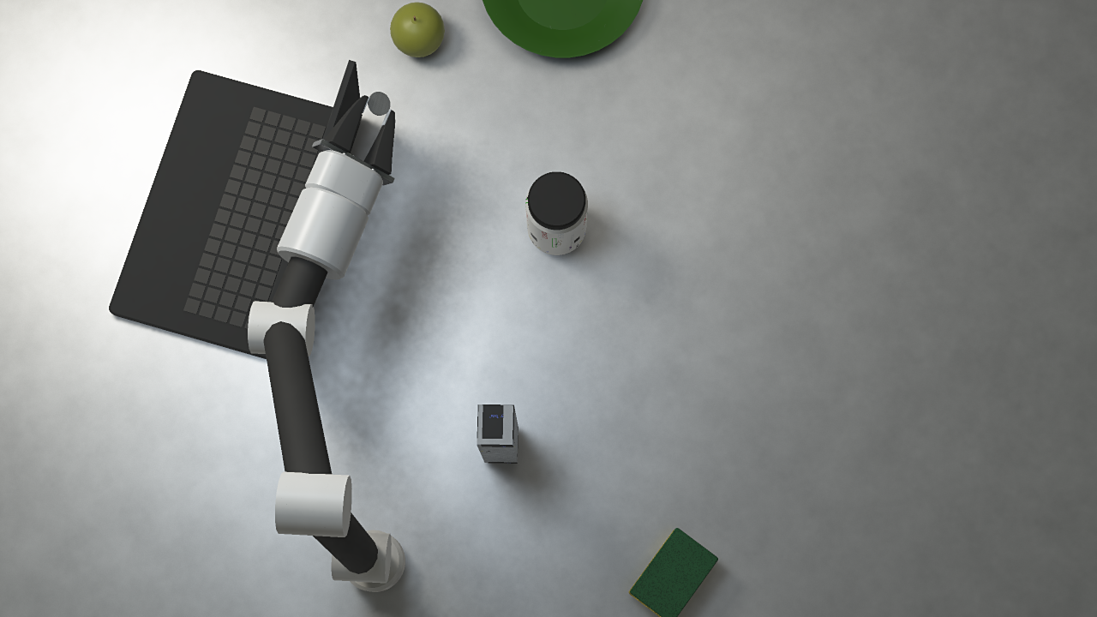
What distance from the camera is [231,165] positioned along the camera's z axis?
1853 millimetres

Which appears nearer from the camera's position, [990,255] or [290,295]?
[290,295]

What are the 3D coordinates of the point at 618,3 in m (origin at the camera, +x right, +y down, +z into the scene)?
(0.086, -0.375, 1.895)

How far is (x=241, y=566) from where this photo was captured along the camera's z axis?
5.802 feet

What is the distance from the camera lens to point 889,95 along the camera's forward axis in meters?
1.879

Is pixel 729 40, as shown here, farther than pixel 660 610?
Yes

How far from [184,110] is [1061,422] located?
110.9cm

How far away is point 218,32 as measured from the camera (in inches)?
74.83

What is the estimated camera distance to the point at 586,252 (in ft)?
6.041

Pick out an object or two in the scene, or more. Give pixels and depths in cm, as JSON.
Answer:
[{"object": "jar", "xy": [556, 212], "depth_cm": 172.0}, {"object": "laptop", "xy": [223, 206], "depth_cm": 184.2}]

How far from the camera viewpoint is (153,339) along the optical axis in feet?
5.980

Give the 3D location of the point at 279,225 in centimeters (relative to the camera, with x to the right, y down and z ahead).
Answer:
(-32.1, -9.9, 183.7)

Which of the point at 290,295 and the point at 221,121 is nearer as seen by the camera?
the point at 290,295

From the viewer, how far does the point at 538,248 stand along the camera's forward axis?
183.1 centimetres

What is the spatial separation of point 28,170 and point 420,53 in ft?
1.630

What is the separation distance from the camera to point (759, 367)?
1.812 metres

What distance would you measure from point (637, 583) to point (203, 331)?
1.922 ft

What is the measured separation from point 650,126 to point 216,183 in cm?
52.9
